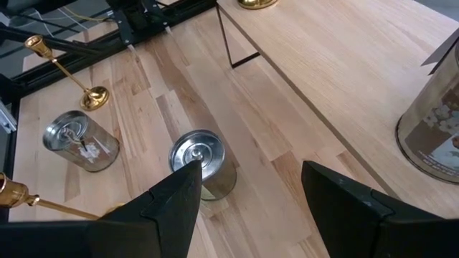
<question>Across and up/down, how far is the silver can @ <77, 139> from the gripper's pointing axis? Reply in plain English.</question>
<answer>Go 25.5 centimetres left and 8.2 centimetres down.</answer>
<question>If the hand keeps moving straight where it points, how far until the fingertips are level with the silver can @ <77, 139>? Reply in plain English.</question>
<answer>Looks like 23.2 centimetres.</answer>
